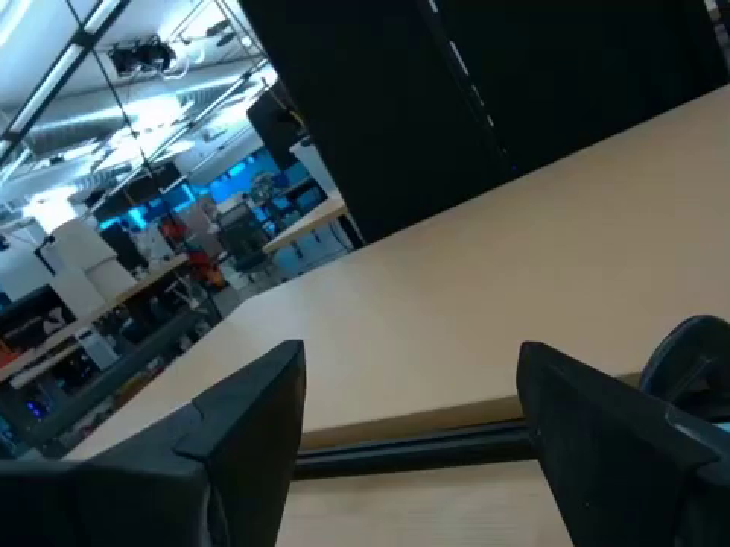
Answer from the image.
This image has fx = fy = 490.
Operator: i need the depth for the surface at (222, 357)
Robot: 108.5 centimetres.
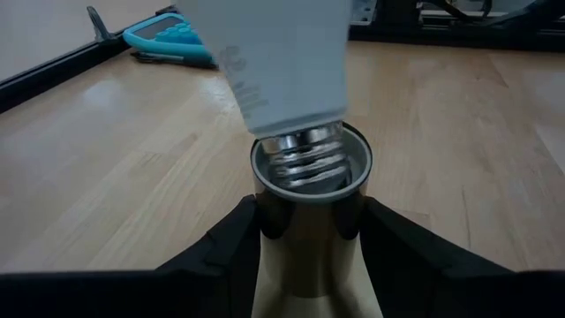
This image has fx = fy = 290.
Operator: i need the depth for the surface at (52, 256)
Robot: 16.6 centimetres.
